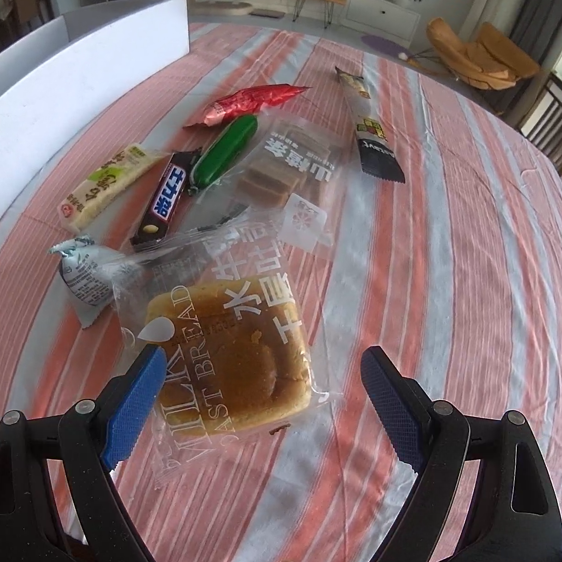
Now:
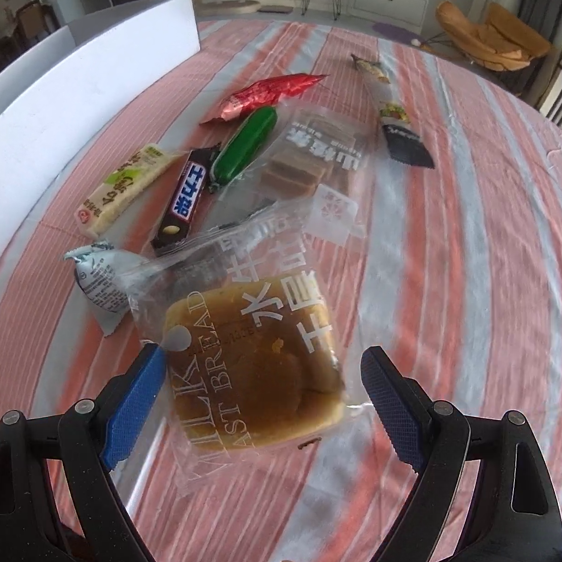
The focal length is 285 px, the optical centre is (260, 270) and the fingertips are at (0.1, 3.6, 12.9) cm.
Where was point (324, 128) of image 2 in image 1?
[301, 139]
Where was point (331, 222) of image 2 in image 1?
[300, 229]
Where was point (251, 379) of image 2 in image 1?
[230, 367]
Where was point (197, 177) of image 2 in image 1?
[177, 179]
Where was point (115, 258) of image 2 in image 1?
[99, 254]
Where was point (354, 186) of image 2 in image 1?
[325, 197]
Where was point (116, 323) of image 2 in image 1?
[94, 316]
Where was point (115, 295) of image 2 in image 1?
[97, 290]
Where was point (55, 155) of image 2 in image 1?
[42, 147]
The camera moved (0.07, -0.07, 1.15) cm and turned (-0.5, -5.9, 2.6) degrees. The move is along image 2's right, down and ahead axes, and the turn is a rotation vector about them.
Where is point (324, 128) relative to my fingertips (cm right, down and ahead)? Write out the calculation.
In image 1: (301, 139)
Lens distortion: too large to triangulate
Estimated depth ~ 19.5 cm
Right of the camera ~ 4.9 cm
Down from the camera ~ -10.9 cm
From the fingertips = (right, down, depth) - fingertips = (4.9, -10.9, 19.5) - (0.1, 3.6, 12.9) = (4.8, -14.5, 6.6) cm
Between the fingers? no
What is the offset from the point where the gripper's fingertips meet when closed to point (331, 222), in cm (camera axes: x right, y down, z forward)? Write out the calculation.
In image 1: (300, 229)
Lens distortion: small
Corrected for the turn = (300, 229) rotated by (0.5, 5.9, -2.6) degrees = (329, 223)
Parallax in x = 329 - 331 = -2 px, too small to triangulate
Estimated depth ~ 16.5 cm
Right of the camera ~ 4.2 cm
Down from the camera ~ -2.9 cm
From the fingertips = (right, down, depth) - fingertips = (4.2, -2.9, 16.5) - (0.1, 3.6, 12.9) = (4.1, -6.5, 3.6) cm
Between the fingers? no
